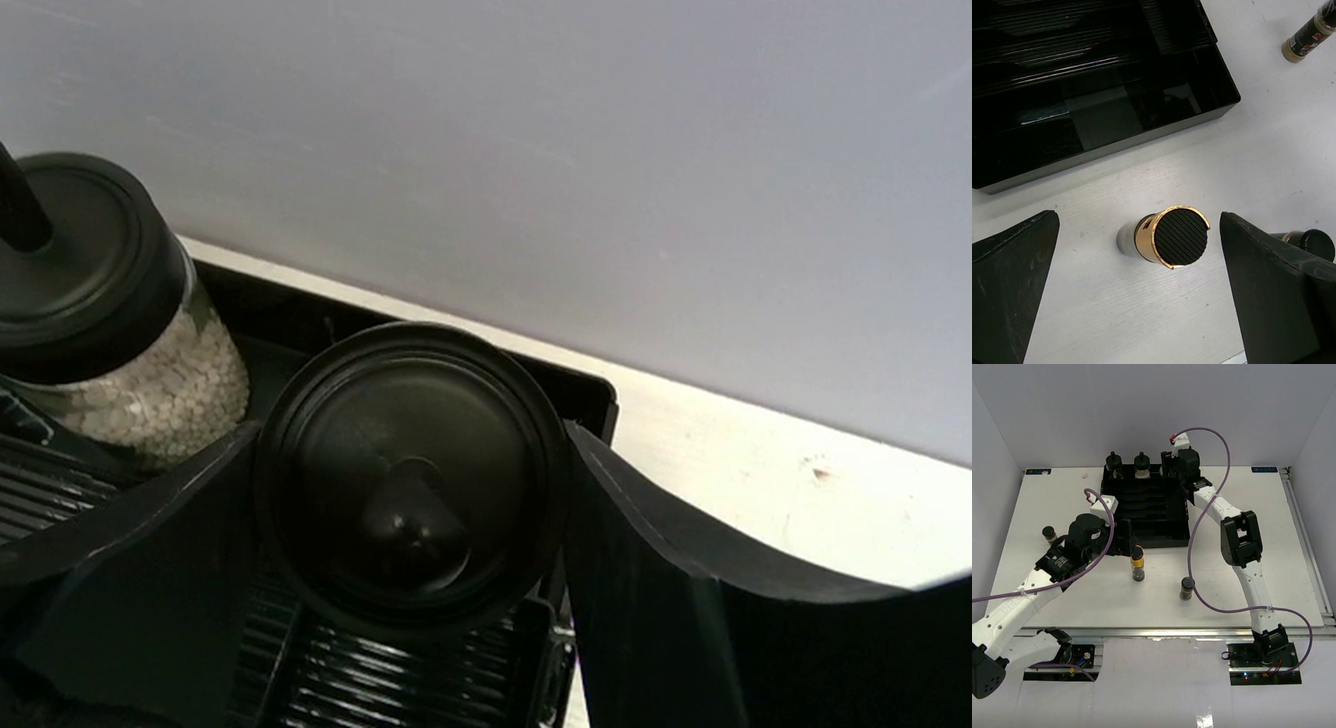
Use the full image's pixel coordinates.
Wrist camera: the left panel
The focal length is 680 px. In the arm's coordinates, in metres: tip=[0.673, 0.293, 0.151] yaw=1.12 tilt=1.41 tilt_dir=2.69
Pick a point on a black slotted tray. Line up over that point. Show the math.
Black slotted tray: at (391, 713)
Spot straight below the gripper: (414, 442)
Gap right in the picture ≈ -0.007 m
Gap up in the picture ≈ -0.048 m
Picture right, in the arm's axes = (cos(yaw), sin(yaw)) = (cos(1.12), sin(1.12)) = (0.436, 0.900)
Picture up, in the arm's axes = (-sin(yaw), cos(yaw)) = (-0.900, 0.436)
Move = gap right × picture right + gap up × picture up = -0.007 × (0.436, 0.900) + (-0.048) × (-0.900, 0.436) = (0.040, -0.027) m
New position = tip + move = (0.673, 0.293) + (0.040, -0.027) = (0.713, 0.266) m
Distance to move = √(0.040² + (-0.027)²) = 0.048 m
Lined up before moving (within 0.02 m)? 0.048 ≥ 0.02, so no
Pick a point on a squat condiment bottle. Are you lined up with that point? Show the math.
Squat condiment bottle: at (410, 479)
Spot straight below the gripper: (414, 442)
Gap right in the picture ≈ 0.000 m
Gap up in the picture ≈ -0.018 m
Picture right, in the arm's axes = (cos(yaw), sin(yaw)) = (cos(1.12), sin(1.12)) = (0.436, 0.900)
Picture up, in the arm's axes = (-sin(yaw), cos(yaw)) = (-0.900, 0.436)
Move = gap right × picture right + gap up × picture up = 0.000 × (0.436, 0.900) + (-0.018) × (-0.900, 0.436) = (0.016, -0.008) m
New position = tip + move = (0.673, 0.293) + (0.016, -0.008) = (0.689, 0.285) m
Distance to move = √(0.016² + (-0.008)²) = 0.018 m
Lined up (within 0.02 m)? 0.018 < 0.02, so yes
